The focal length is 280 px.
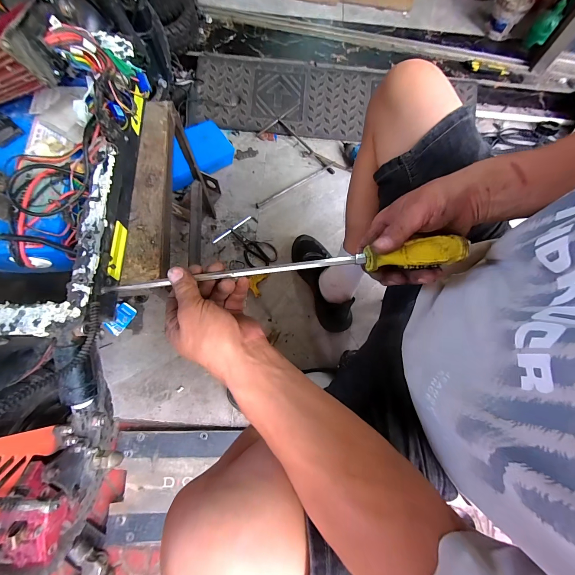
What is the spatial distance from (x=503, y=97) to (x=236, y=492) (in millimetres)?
1499

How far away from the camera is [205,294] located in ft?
1.085

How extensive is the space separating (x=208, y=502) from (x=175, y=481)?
1.625 ft

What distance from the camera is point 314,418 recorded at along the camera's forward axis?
25.2 cm

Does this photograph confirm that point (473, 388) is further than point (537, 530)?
Yes

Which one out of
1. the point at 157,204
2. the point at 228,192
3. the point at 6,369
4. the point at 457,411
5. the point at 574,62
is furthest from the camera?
the point at 574,62

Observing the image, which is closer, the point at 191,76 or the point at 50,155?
the point at 50,155

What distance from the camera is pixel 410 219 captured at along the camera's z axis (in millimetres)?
293

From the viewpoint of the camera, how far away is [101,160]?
34.1 centimetres

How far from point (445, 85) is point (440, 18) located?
112.6 cm

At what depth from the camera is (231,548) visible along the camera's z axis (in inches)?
8.52

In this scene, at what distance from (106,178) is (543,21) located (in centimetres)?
156.9

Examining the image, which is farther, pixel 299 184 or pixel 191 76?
pixel 191 76

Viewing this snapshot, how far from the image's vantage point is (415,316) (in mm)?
373

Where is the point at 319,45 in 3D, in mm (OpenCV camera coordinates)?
(120, -896, 1037)

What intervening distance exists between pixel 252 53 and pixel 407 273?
111.4cm

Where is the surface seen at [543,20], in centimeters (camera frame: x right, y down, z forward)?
(93.1, -97.2, 101.9)

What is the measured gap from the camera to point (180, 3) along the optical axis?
0.890m

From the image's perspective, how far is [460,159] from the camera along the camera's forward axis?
40.8cm

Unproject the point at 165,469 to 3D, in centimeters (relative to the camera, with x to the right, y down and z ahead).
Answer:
(-27.6, 41.0, 63.1)

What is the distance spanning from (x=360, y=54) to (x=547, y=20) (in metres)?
0.680

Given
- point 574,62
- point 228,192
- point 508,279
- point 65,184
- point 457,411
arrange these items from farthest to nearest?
point 574,62 → point 228,192 → point 65,184 → point 508,279 → point 457,411

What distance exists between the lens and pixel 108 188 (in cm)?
33.2
